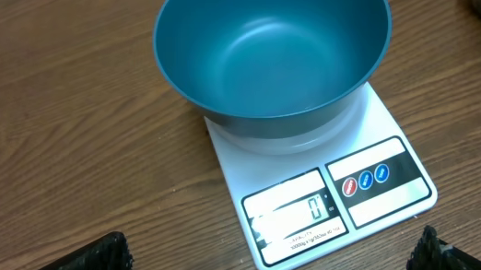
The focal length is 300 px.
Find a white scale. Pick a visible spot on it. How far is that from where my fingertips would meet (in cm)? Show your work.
Where the fingertips would meet: pixel (273, 250), depth ≈ 9.5 cm
White scale: pixel (327, 184), depth ≈ 23.7 cm
Forward = object depth - fingertip depth = 23.7 - 9.5 = 14.2 cm
Right of the fingertips ≈ 4.1 cm
Down from the fingertips ≈ -0.2 cm
Total distance = sqrt(forward^2 + right^2 + down^2) = sqrt(14.2^2 + 4.1^2 + (-0.2)^2) = 14.8 cm
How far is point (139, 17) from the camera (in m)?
0.377
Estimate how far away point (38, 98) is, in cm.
32.9
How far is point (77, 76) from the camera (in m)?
0.339
